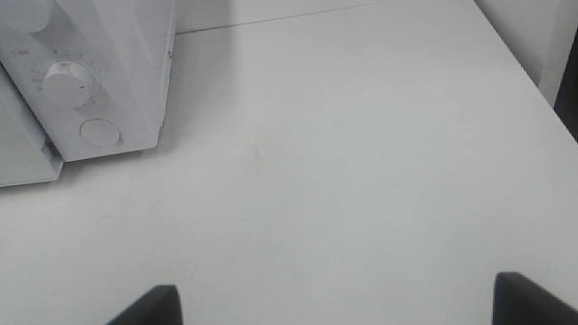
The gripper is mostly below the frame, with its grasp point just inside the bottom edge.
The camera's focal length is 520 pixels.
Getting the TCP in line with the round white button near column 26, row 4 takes 0.219 metres left and 0.054 metres up.
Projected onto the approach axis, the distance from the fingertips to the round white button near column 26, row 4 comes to 0.312 metres.
